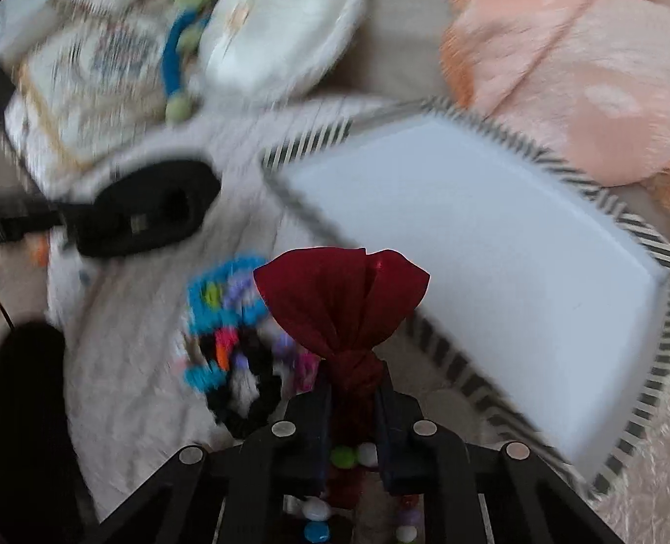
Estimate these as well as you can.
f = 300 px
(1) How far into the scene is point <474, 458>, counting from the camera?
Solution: 2.5 inches.
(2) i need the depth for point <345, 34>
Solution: 13.4 inches.
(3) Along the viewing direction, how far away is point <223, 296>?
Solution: 7.1 inches.
